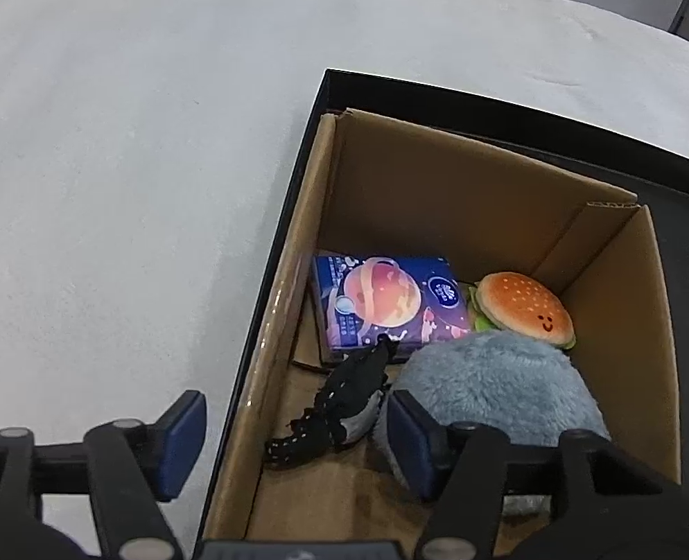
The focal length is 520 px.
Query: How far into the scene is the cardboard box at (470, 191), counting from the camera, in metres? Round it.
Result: 0.22 metres
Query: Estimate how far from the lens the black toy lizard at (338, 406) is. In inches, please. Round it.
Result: 7 inches
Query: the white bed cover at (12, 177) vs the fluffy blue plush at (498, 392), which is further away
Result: the white bed cover
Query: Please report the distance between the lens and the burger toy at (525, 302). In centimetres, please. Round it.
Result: 23 centimetres
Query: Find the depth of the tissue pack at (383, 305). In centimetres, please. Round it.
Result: 23 centimetres
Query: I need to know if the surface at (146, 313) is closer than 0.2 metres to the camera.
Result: nope
